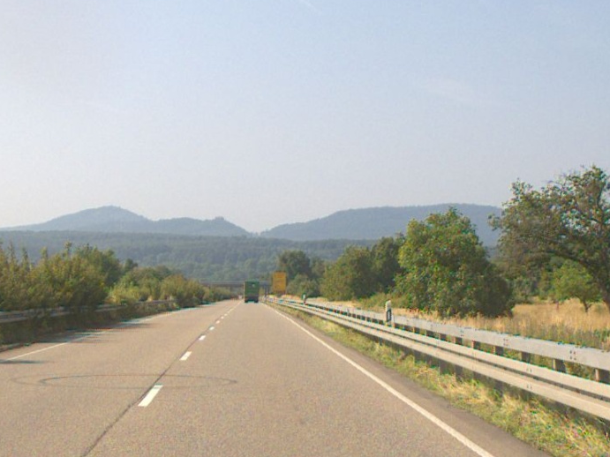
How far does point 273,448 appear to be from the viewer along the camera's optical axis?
13.8m

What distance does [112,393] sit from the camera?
20574 mm

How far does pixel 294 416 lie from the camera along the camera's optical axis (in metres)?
17.2

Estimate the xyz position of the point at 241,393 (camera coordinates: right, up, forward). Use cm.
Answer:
(-93, -232, 2095)

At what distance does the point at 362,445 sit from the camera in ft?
46.3

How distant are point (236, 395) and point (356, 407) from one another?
2.50 metres

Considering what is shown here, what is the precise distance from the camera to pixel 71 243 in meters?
60.1

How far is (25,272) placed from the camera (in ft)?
137

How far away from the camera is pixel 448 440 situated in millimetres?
14677

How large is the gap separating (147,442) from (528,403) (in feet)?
19.0

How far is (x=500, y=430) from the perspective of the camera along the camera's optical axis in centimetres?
1573

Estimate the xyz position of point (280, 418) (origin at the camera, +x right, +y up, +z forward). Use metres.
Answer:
(-0.29, -2.16, 16.88)

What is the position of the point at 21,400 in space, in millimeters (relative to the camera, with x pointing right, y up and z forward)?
(-3882, -2238, 19384)

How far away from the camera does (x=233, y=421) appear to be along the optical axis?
655 inches
